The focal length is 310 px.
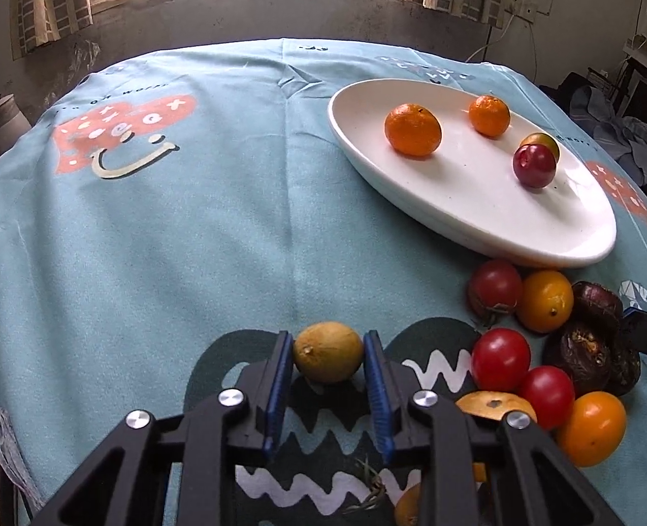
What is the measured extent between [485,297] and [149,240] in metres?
0.175

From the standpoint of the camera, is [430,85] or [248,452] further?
[430,85]

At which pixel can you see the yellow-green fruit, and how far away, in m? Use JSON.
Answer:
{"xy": [328, 352], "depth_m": 0.110}

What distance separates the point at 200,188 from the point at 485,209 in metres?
0.190

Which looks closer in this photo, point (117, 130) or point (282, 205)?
point (282, 205)

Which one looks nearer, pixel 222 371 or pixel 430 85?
pixel 222 371

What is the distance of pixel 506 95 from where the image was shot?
361mm

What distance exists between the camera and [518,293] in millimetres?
131

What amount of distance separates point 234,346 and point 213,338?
1.0cm

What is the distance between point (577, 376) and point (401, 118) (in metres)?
0.200

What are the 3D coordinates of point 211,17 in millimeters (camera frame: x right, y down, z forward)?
(-351, -759, 696)

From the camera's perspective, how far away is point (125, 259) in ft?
0.468

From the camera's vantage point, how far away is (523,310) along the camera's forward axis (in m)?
0.137

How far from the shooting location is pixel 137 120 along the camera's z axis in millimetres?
223

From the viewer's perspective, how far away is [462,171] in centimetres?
22.1

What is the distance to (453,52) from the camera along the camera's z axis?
85.4cm

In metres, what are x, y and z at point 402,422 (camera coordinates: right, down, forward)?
(0.021, 0.042, 0.074)

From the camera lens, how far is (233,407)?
74 mm

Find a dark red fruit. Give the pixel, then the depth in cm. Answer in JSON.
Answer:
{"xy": [534, 165], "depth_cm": 20.0}
